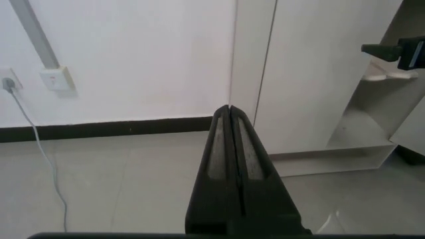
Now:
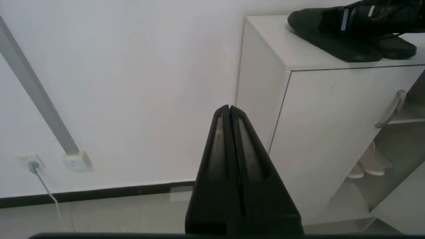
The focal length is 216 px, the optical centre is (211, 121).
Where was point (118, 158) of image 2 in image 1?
[104, 79]
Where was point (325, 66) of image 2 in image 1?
out of view
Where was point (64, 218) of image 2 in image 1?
[45, 155]
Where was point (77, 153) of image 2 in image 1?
[57, 67]
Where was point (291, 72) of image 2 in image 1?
out of view
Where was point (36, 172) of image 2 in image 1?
[11, 92]
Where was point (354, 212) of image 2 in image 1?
[372, 139]
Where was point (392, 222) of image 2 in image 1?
[416, 145]
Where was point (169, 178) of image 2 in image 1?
[162, 113]
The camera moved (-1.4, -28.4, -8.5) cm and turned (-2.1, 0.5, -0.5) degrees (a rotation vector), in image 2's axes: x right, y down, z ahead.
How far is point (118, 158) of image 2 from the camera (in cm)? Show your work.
Match in image 1: (104, 79)
Lens distortion: small
Without the rotation = (104, 79) rotated by (2.1, -0.5, 0.5) degrees = (101, 70)
Disparity in y = 70 - 158 = -88 px
Pixels from centre = 70 - 121 = -51 px
Depth = (focal length * move down - pixels from centre * move ahead) / disparity = (216 * (-28.4) - (-51) * (-8.5)) / (-88) = (-6134.4 - 433.5) / (-88) = -6567.9 / (-88) = 74.6 cm
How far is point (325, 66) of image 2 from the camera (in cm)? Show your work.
Match in image 1: out of view, so can't triangulate
Estimated depth: about 30.1 cm
